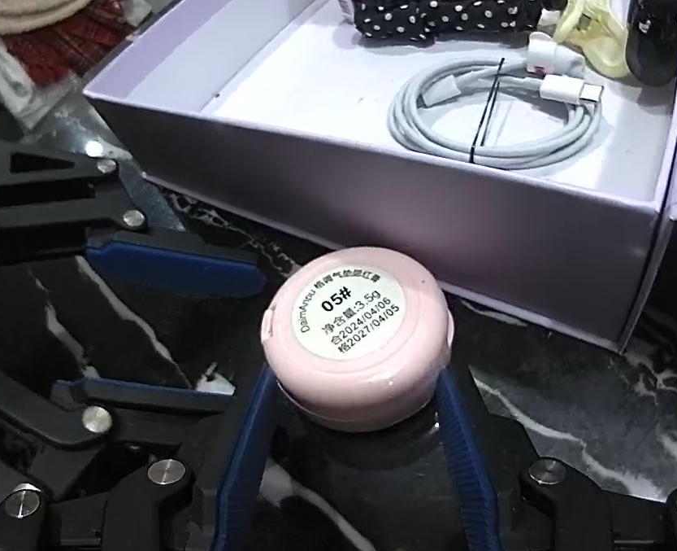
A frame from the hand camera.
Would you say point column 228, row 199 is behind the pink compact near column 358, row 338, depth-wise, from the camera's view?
Yes.
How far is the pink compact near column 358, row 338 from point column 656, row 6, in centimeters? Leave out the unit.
15
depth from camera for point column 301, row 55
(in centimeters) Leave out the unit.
24
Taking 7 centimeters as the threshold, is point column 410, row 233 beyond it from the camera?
Yes.
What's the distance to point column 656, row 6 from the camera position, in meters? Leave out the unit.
0.13
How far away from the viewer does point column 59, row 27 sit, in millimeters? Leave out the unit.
719
